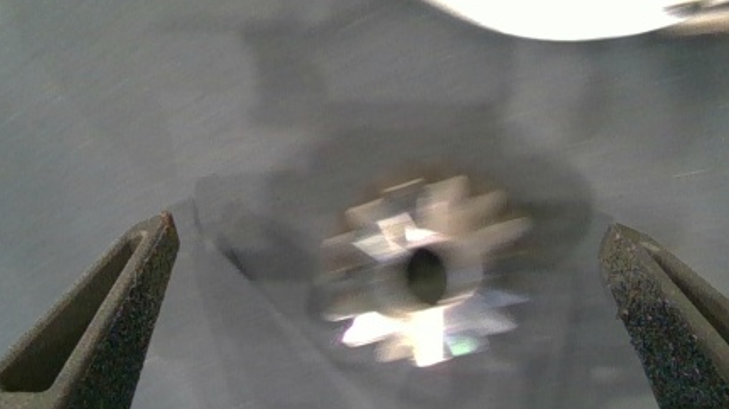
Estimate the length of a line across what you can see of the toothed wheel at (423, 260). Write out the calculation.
Actual span ≈ 4.3 cm
Opposite edges: (419, 364), (427, 184)
Apparent span = √((427 − 419)² + (364 − 184)²) = 180 px
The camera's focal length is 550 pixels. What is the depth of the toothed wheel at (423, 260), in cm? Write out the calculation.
Distance = focal length × actual span ÷ apparent span = 550 × 4.3 ÷ 180 = 13.1 cm
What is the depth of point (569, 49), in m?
0.128
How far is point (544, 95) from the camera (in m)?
0.131
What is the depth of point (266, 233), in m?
0.144
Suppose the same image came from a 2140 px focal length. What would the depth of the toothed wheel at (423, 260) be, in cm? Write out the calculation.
Distance = focal length × actual span ÷ apparent span = 2140 × 4.3 ÷ 180 = 51.1 cm
